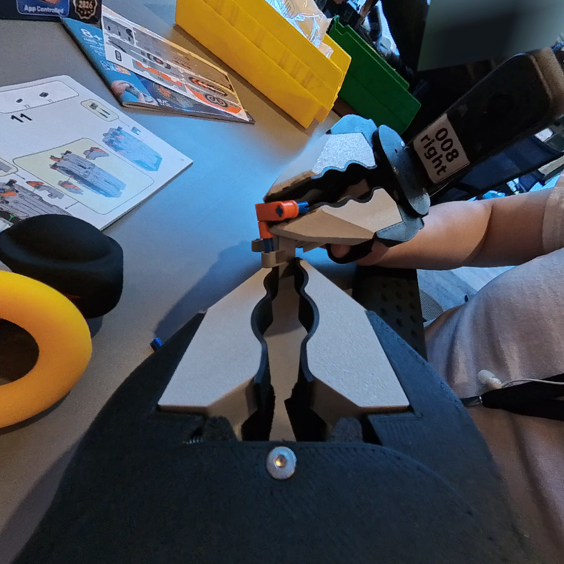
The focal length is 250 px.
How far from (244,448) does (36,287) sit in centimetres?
10.7

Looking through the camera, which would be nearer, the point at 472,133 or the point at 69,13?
the point at 472,133

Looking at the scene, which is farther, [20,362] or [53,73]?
[53,73]

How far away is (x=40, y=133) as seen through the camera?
19.4 centimetres

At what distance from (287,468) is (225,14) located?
0.569 metres

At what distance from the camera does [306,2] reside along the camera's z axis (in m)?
0.487

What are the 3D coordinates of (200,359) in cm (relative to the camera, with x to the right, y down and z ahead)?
(-2.4, 2.4, 7.7)

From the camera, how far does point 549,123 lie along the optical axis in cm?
13.9

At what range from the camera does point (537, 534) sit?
176 millimetres

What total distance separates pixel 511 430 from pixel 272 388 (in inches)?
8.10

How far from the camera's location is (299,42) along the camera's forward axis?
39.3 centimetres

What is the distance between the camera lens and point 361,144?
0.529 ft

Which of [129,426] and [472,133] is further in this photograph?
[472,133]

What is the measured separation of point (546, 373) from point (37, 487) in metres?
0.331

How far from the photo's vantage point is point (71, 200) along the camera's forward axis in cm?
17.6

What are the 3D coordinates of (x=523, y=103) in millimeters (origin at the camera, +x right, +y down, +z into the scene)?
(137, -100, 141)

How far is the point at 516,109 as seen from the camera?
14.4cm
